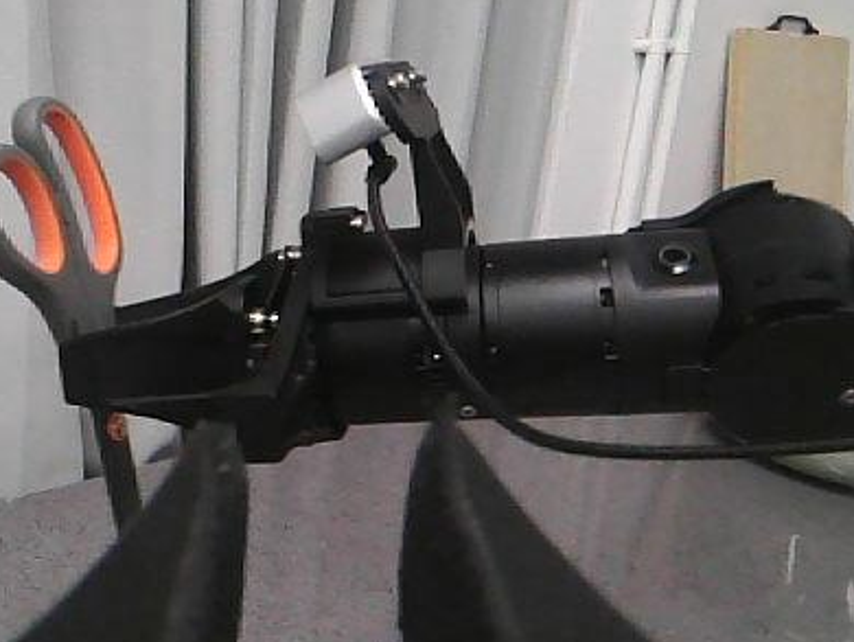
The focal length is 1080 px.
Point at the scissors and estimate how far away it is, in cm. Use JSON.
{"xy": [66, 274], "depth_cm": 34.1}
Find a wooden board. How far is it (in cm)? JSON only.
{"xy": [787, 77], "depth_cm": 132.9}
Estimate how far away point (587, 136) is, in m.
1.11
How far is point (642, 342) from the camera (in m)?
0.31
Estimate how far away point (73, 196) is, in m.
0.37
